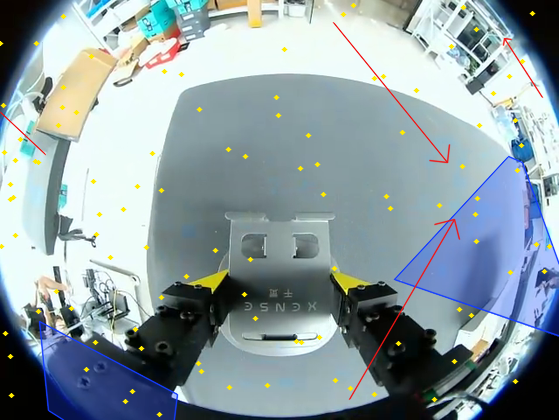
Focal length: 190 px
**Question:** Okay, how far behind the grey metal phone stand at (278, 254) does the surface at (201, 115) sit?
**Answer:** Around 103 millimetres deeper.

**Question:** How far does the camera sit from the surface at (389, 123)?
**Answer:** Somewhere near 210 millimetres.

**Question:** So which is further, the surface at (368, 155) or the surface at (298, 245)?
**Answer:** The surface at (368, 155) is deeper.

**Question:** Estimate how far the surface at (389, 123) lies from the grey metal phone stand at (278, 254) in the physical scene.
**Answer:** Straight line: 237 millimetres.

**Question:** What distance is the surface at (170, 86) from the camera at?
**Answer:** Somewhere near 225 millimetres.

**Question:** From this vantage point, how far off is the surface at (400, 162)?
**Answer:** That's 202 millimetres.

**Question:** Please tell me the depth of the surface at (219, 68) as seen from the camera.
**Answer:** 227 millimetres.

